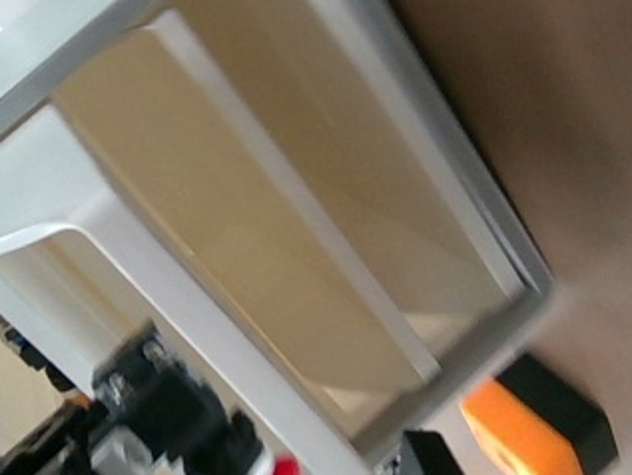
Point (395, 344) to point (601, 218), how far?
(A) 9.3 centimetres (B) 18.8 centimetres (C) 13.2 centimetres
(C)
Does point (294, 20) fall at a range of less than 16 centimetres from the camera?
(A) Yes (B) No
(B)
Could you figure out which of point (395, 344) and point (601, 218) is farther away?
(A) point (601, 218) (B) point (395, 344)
(B)
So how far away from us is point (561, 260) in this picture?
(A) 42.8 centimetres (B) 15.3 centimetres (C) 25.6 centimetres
(A)
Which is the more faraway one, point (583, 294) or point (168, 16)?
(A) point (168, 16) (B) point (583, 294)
(B)
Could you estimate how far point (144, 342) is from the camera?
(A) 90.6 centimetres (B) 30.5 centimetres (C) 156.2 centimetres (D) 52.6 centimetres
(B)
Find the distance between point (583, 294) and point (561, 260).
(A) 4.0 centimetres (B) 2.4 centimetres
(B)
